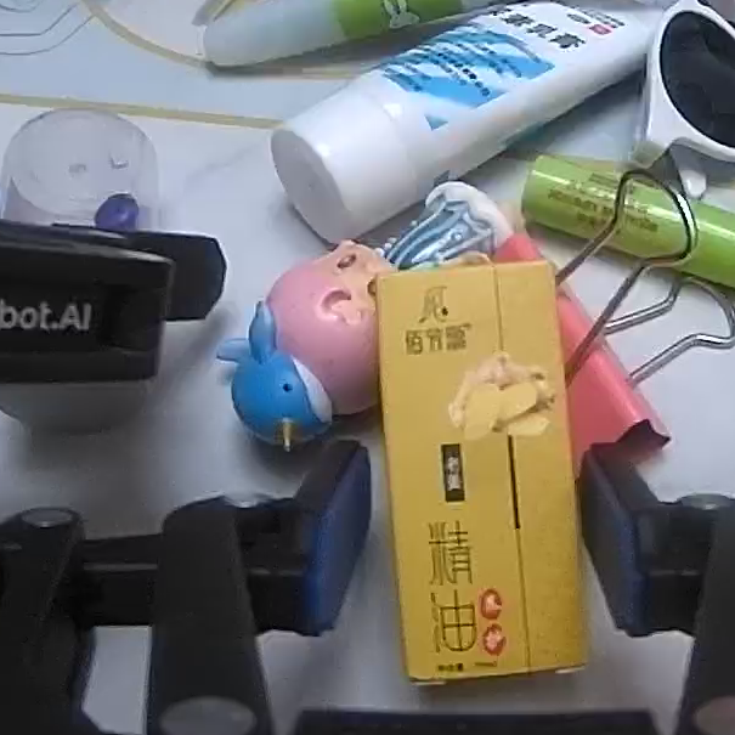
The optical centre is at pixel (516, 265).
Estimate the offset from the camera to the binder clip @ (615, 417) in inches, expressed along x right, y down, z forward.
1.0, 1.3, 6.8
